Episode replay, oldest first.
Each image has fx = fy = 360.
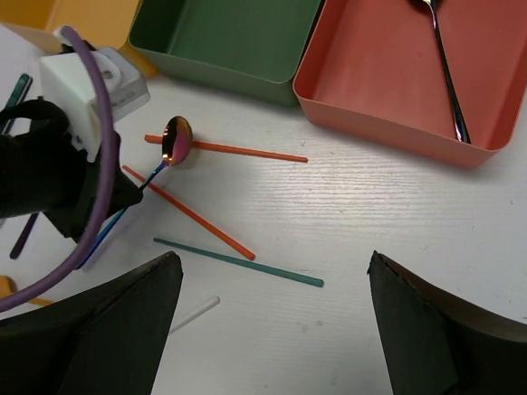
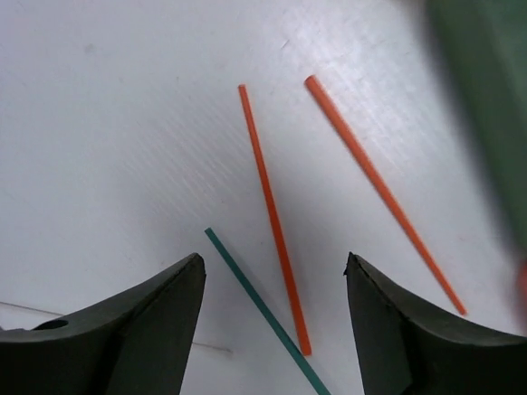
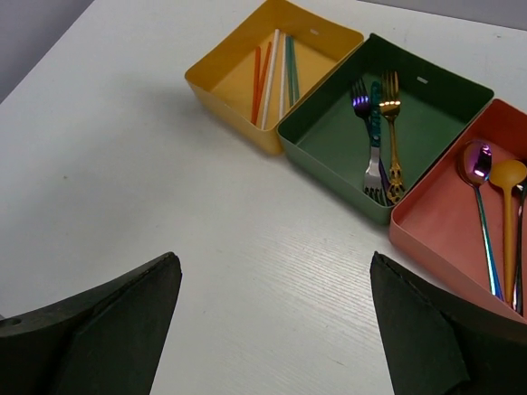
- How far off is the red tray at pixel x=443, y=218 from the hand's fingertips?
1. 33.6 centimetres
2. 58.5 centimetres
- 1.
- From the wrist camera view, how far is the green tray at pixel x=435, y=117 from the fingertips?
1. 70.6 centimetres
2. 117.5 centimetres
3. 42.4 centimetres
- 3.
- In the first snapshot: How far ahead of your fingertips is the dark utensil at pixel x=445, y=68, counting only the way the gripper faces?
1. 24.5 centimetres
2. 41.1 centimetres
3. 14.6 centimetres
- 1.
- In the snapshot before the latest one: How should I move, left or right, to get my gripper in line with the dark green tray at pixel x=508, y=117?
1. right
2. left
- 1.
